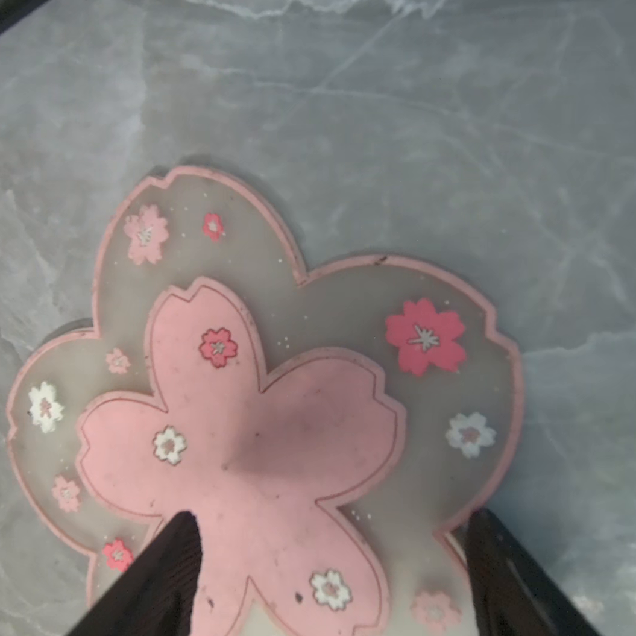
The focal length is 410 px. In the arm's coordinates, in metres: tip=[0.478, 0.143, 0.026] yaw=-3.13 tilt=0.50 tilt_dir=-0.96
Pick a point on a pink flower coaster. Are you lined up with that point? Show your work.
Pink flower coaster: pixel (267, 439)
Going straight down, the gripper lands at: (339, 505)
Error right in the image ≈ -0.020 m
Error up in the image ≈ 0.014 m
Image right, in the arm's axes = (cos(yaw), sin(yaw)) = (cos(-3.13), sin(-3.13)) = (-1.000, -0.012)
Image up, in the arm's axes = (-sin(yaw), cos(yaw)) = (0.012, -1.000)
Move = error right * image right + error up * image up = -0.020 * (-1.000, -0.012) + 0.014 * (0.012, -1.000) = (0.020, -0.014) m
New position = tip + move = (0.478, 0.143) + (0.020, -0.014) = (0.498, 0.129) m
Length of the move = sqrt(0.020^2 + (-0.014)^2) = 0.024 m
Lined up (within 0.02 m)? 0.024 >= 0.02, so no
